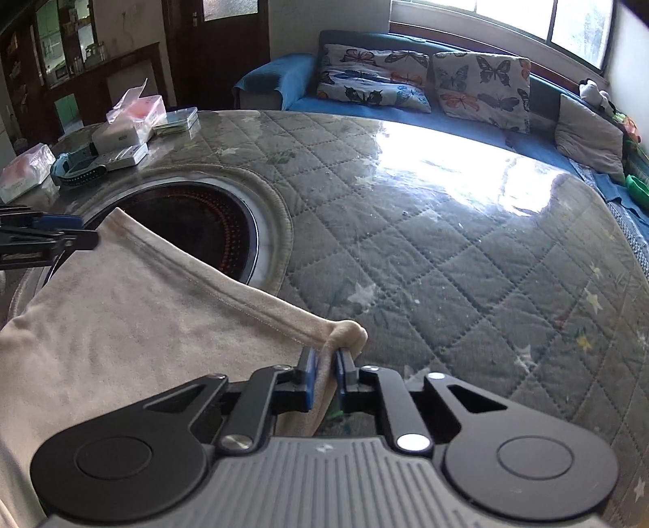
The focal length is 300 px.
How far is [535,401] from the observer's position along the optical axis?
157 mm

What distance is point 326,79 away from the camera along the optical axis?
1363 mm

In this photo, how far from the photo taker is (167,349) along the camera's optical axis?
0.18m

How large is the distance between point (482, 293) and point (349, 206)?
0.14m

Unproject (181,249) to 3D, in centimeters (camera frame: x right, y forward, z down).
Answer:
(-12.6, 24.4, -2.9)

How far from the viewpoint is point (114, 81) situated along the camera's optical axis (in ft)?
5.41

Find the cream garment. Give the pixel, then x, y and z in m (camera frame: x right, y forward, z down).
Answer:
(134,325), at (-0.141, 0.190, 0.032)

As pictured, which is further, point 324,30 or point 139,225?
point 324,30

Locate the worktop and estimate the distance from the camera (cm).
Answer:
(446, 251), 24.1 cm

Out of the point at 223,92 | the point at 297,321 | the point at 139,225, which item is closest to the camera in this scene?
the point at 297,321

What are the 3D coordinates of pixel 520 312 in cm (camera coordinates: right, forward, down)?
(15.6, 20.3, 2.4)

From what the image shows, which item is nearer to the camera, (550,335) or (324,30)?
(550,335)

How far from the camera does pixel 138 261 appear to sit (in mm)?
229

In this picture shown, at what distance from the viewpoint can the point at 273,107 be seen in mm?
1125

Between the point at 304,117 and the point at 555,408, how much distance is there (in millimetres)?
474

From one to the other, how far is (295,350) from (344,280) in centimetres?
7.4

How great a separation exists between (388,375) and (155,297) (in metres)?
0.19

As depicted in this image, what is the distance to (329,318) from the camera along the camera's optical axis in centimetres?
19.9

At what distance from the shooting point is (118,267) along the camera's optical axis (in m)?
0.23
